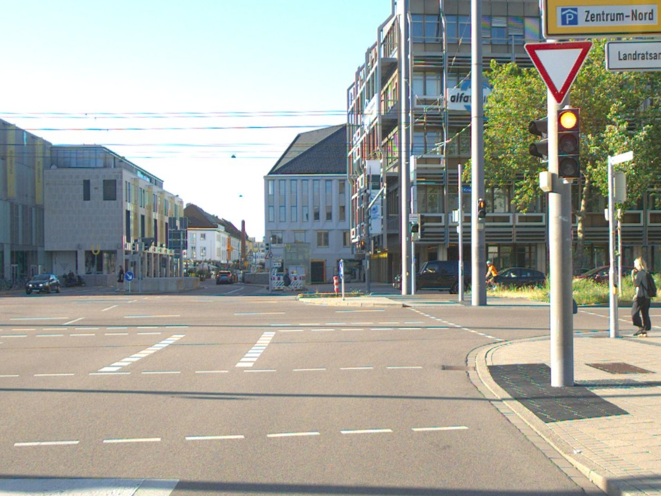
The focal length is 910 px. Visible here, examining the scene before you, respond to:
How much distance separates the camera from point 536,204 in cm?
6780

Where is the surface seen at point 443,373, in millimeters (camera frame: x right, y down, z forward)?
(1552, 1656, 12530)

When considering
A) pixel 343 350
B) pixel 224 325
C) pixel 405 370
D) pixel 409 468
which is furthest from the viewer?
pixel 224 325

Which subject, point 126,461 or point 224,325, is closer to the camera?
point 126,461

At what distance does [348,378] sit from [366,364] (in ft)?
4.97

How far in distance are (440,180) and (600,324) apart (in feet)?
144

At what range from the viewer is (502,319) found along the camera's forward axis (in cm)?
2347

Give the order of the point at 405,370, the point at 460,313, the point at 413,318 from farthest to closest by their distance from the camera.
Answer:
the point at 460,313, the point at 413,318, the point at 405,370

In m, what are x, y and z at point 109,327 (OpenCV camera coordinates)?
(-5.23, 1.79, 21.85)

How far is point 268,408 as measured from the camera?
383 inches

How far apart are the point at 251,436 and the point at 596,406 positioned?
3700mm

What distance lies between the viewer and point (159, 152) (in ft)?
121

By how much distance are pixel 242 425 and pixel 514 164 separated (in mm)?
53344

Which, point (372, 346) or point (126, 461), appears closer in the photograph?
point (126, 461)

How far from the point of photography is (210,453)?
7.47 metres

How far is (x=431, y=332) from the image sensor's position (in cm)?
1979

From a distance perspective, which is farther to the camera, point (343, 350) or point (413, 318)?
point (413, 318)

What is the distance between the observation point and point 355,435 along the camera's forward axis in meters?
8.08

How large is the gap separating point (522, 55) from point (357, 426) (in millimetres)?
5119

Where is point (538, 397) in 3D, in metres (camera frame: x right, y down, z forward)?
(2.39, 1.63, 10.36)

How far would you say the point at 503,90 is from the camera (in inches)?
2382

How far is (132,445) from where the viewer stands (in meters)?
7.69

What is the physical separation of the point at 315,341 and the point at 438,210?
165 ft
